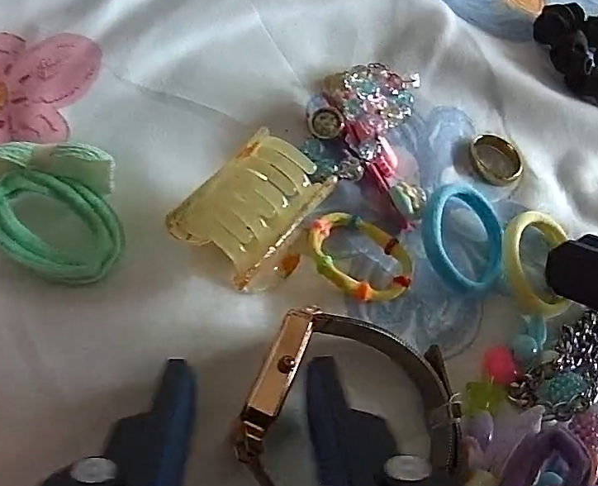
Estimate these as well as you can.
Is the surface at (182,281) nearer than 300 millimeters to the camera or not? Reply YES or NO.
YES.
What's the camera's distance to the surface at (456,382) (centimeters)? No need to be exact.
14 centimeters.
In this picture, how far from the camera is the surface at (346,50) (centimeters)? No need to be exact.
21 centimeters.
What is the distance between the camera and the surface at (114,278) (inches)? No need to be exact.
5 inches.
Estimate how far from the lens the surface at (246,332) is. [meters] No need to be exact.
0.14 meters.
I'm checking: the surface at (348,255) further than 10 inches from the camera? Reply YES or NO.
NO.
